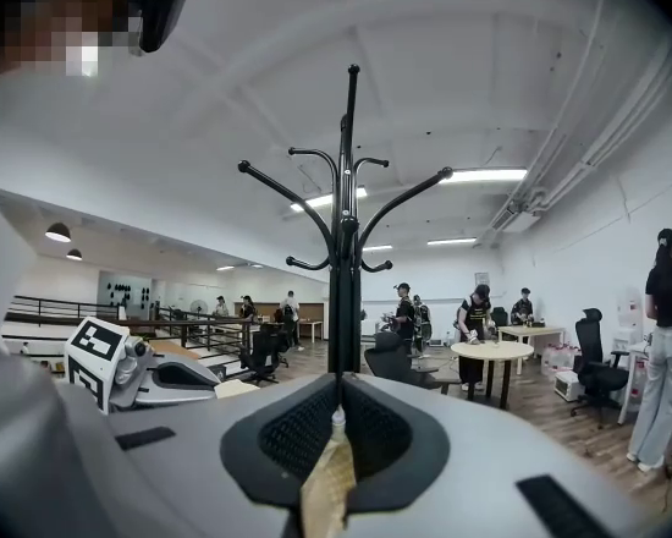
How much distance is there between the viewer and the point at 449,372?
8.816ft

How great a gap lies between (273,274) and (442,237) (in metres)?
5.189

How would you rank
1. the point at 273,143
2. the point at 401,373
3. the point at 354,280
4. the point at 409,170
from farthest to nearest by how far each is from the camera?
the point at 409,170
the point at 273,143
the point at 401,373
the point at 354,280

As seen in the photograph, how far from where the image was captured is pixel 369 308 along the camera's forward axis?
5.642m

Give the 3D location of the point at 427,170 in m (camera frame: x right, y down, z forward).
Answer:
(1.547, -1.723, 2.848)

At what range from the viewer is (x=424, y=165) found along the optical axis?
2763mm

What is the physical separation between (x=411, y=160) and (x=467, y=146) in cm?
91.3

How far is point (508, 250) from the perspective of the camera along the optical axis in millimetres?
3939

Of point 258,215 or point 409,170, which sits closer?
point 409,170

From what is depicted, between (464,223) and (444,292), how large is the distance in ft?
6.717

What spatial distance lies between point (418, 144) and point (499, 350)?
2.926 m

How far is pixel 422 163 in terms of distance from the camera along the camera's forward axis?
2.724 m

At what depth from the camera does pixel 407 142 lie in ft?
7.868

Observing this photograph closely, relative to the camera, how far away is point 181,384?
0.175 metres

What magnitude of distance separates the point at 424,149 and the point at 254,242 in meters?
3.516

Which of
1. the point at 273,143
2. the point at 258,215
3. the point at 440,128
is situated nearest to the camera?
the point at 440,128

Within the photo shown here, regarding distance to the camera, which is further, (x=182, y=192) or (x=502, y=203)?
(x=502, y=203)

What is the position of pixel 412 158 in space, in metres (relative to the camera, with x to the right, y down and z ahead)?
(1.208, -1.801, 2.664)

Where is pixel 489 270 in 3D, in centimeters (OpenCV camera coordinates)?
(447.7, -3.1, 451.2)

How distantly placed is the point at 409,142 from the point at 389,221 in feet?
7.372

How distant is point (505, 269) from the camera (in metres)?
4.151

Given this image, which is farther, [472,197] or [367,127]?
[472,197]

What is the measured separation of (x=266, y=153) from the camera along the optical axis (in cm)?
264.2
